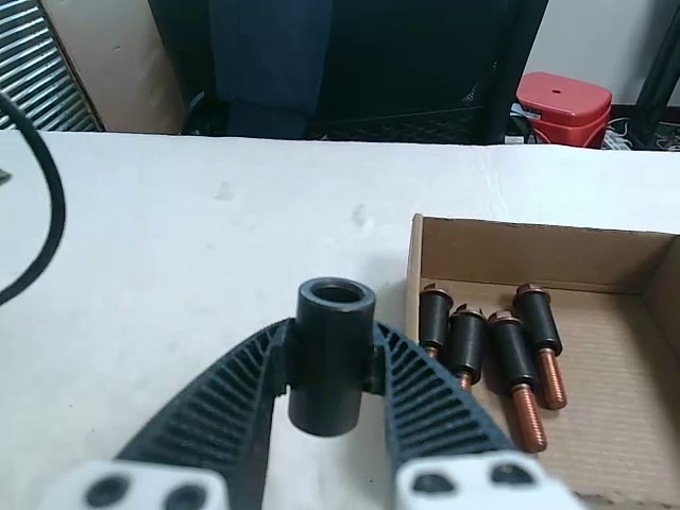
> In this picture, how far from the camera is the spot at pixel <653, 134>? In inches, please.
Maybe 79.3 in.
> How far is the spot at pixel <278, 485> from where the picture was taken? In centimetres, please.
Close to 20.9 cm.
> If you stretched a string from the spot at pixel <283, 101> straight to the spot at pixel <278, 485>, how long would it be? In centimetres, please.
roughly 36.9 cm
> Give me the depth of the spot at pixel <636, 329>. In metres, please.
Somewhere near 0.271 m.
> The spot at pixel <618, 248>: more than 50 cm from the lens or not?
No
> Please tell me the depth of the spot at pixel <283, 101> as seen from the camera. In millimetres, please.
Roughly 476 mm.
